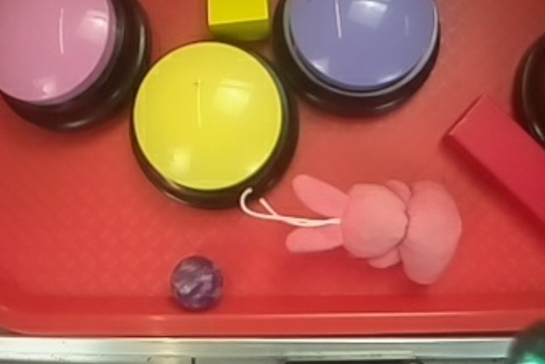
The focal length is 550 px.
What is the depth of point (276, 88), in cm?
25.4
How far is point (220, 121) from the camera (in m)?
0.25
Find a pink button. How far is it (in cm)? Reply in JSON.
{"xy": [52, 33], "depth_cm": 24.8}
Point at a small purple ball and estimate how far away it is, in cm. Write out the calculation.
Position in the image: (195, 283)
Opposite edges: (197, 257), (197, 311)
Size in pixels = 311 - 257 = 54 px
Actual size ≈ 2.7 cm
Distance from the camera = focal length × actual size / size in pixels = 550 × 2.7 / 54 = 27.5 cm
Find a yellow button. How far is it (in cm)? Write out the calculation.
Position in the image: (210, 114)
Opposite edges: (137, 157), (285, 89)
Size in pixels = √((285 - 137)² + (157 - 89)²) = 163 px
Actual size ≈ 7.8 cm
Distance from the camera = focal length × actual size / size in pixels = 550 × 7.8 / 163 = 26.3 cm
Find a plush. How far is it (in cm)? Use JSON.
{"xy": [380, 225], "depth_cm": 24.9}
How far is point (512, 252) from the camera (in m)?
0.29
